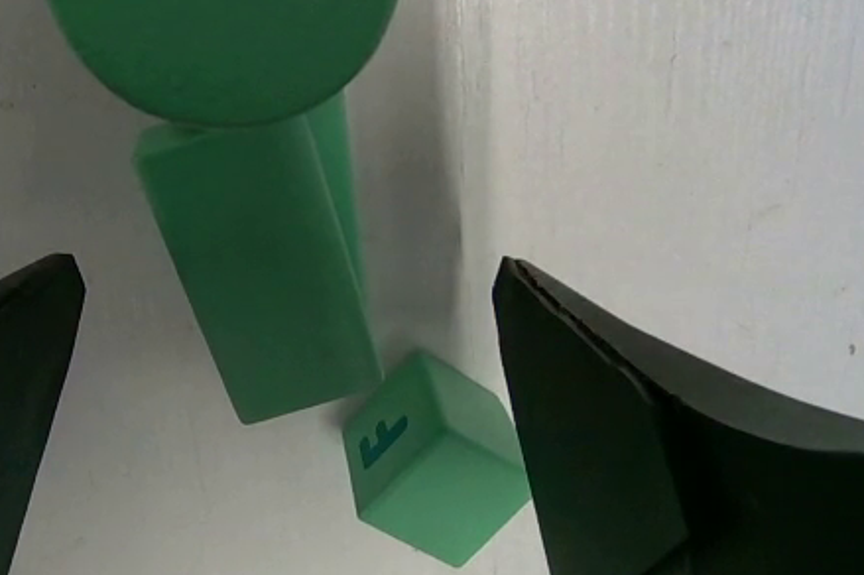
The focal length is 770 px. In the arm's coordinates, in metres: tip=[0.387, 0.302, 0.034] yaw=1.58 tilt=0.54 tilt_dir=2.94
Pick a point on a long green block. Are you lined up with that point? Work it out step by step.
Long green block: at (262, 266)
Where the gripper would land: (286, 274)
Gap right in the picture ≈ -0.005 m
Gap up in the picture ≈ 0.007 m
Picture right, in the arm's axes = (cos(yaw), sin(yaw)) = (cos(1.58), sin(1.58)) = (-0.009, 1.000)
Picture up, in the arm's axes = (-sin(yaw), cos(yaw)) = (-1.000, -0.009)
Move = gap right × picture right + gap up × picture up = -0.005 × (-0.009, 1.000) + 0.007 × (-1.000, -0.009) = (-0.007, -0.005) m
Goal = tip + move = (0.387, 0.302) + (-0.007, -0.005) = (0.380, 0.297) m
Distance to move = √((-0.007)² + (-0.005)²) = 0.009 m
Lined up (within 0.02 m)? 0.009 < 0.02, so yes
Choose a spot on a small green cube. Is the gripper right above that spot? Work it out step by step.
Small green cube: at (435, 457)
Where the gripper would land: (286, 274)
Gap right in the picture ≈ 0.030 m
Gap up in the picture ≈ -0.039 m
Picture right, in the arm's axes = (cos(yaw), sin(yaw)) = (cos(1.58), sin(1.58)) = (-0.009, 1.000)
Picture up, in the arm's axes = (-sin(yaw), cos(yaw)) = (-1.000, -0.009)
Move = gap right × picture right + gap up × picture up = 0.030 × (-0.009, 1.000) + (-0.039) × (-1.000, -0.009) = (0.039, 0.030) m
Goal = tip + move = (0.387, 0.302) + (0.039, 0.030) = (0.426, 0.332) m
Distance to move = √(0.039² + 0.030²) = 0.049 m
Lined up (within 0.02 m)? 0.049 ≥ 0.02, so no
